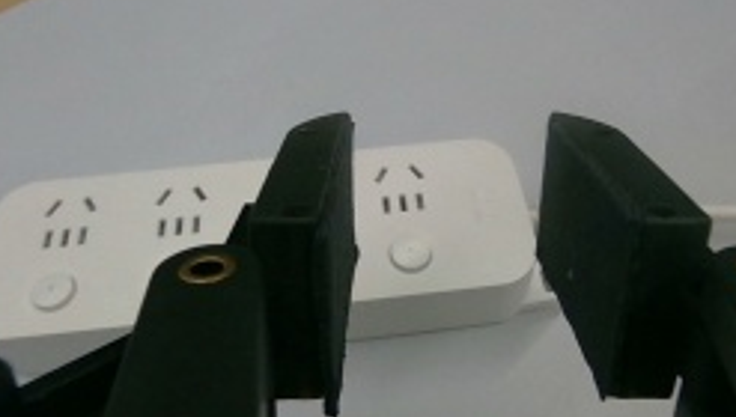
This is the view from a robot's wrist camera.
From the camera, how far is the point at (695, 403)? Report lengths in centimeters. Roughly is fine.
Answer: 8
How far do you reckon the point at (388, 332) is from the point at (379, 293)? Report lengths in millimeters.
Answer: 26
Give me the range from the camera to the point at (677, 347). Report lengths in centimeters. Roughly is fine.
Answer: 8
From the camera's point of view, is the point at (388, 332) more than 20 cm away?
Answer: yes
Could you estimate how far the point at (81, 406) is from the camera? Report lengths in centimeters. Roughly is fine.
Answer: 8
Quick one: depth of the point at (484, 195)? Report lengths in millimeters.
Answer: 245
